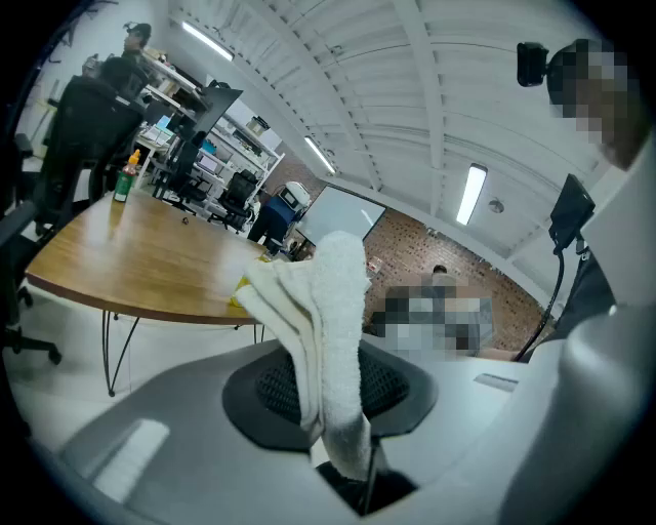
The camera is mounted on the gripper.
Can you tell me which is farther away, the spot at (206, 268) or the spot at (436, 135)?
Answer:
spot at (436, 135)
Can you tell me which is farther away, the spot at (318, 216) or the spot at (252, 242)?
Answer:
spot at (318, 216)
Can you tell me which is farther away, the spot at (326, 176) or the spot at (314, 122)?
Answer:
spot at (326, 176)
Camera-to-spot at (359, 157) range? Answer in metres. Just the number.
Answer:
2.93
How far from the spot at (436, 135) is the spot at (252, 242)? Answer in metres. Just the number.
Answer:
2.20
